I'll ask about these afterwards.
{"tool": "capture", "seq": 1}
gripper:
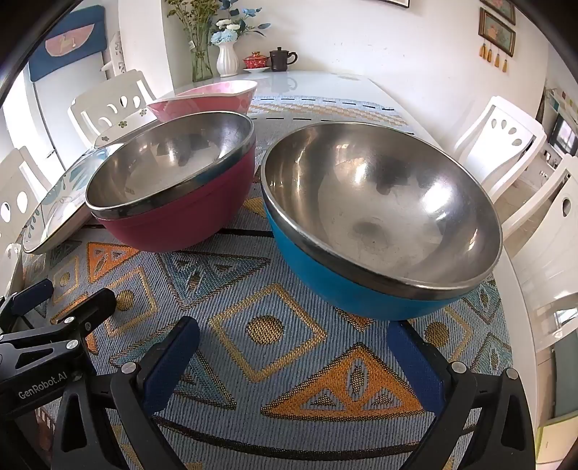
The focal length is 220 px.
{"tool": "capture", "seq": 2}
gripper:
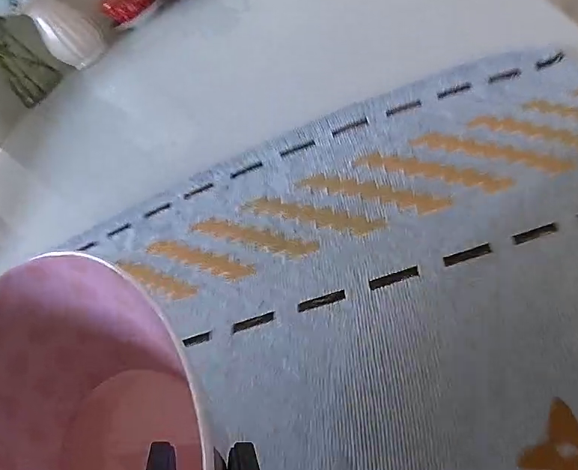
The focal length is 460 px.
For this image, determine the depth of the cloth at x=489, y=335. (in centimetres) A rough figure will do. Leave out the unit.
19

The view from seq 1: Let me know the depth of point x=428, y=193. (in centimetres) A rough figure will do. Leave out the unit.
11

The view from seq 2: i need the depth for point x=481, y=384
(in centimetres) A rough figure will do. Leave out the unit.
18

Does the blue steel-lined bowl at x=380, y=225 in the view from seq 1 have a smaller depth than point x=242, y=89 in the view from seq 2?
yes

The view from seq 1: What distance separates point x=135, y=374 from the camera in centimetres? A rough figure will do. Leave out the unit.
6

